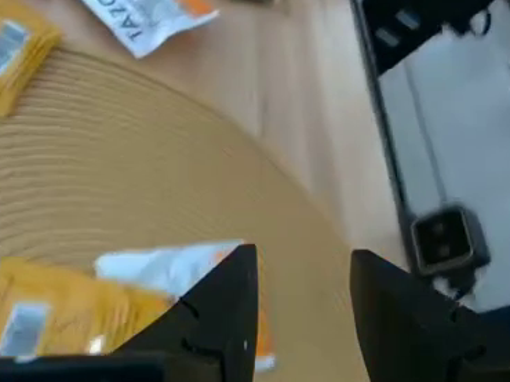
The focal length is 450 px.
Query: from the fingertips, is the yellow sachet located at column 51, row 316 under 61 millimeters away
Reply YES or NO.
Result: NO
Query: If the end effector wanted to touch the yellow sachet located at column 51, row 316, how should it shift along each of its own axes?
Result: 94 millimeters left / 49 millimeters down / 47 millimeters forward
